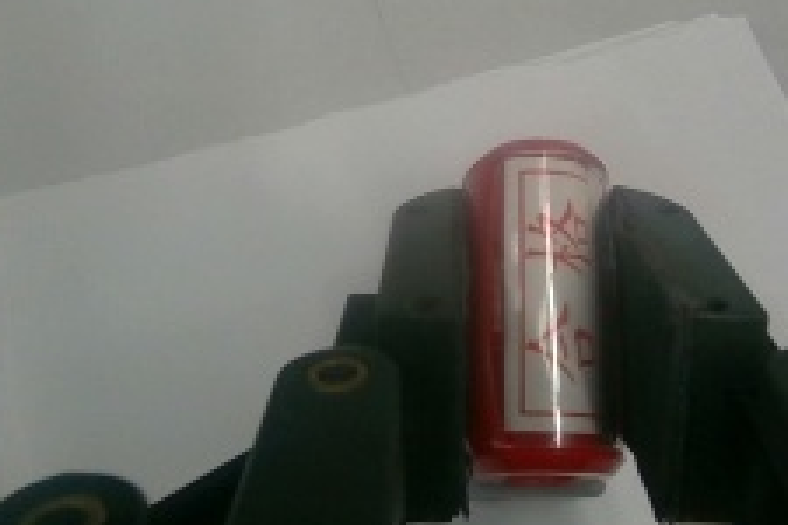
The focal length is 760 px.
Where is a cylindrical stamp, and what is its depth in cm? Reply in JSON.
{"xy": [544, 449], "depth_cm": 8.4}
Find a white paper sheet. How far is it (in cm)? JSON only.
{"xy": [176, 267], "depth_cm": 13.9}
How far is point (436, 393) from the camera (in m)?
0.076
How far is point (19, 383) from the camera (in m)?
0.132
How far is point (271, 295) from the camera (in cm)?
13.7
